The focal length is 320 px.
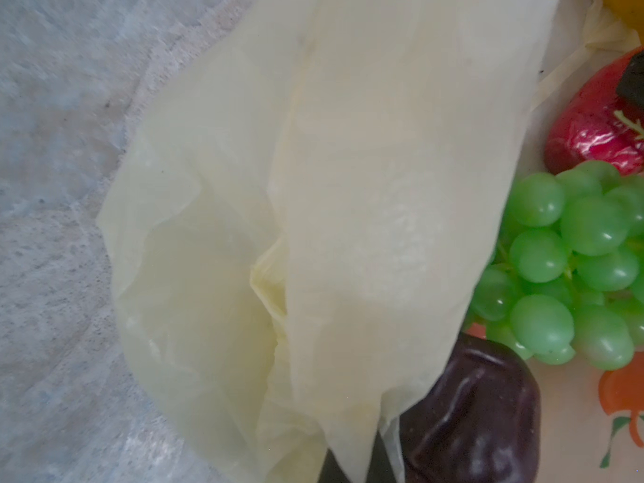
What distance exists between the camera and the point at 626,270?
103 mm

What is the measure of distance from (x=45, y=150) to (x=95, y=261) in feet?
0.126

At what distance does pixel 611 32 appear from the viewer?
0.156 metres

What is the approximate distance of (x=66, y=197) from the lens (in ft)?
0.384

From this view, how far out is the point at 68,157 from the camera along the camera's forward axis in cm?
11.8

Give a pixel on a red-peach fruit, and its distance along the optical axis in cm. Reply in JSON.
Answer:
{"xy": [598, 127], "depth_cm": 13.1}

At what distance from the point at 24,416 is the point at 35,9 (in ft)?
0.417

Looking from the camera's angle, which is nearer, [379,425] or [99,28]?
[379,425]

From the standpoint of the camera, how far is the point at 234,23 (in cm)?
12.9

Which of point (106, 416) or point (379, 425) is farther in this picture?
point (106, 416)

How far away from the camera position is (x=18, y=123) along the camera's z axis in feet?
0.381

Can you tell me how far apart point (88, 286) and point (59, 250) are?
15mm

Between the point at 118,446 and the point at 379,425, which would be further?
the point at 118,446

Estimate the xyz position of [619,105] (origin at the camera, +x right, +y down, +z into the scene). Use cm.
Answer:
(13.3, -5.7, 12.7)

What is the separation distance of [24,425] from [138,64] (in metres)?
0.119

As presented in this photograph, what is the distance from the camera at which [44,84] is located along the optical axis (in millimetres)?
118

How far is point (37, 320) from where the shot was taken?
0.374 ft

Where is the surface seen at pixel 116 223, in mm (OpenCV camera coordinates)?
(-71, -6, 119)
